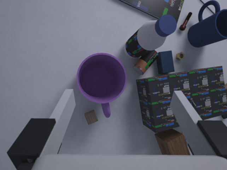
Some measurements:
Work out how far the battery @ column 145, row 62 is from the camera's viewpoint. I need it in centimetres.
33.7 cm
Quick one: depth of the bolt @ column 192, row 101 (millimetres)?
319 mm
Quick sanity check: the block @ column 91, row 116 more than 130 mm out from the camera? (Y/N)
Y
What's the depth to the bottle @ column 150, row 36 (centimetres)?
24.0 cm
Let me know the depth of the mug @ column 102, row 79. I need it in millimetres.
345 mm
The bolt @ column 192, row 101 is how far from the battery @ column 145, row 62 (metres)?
0.139 m
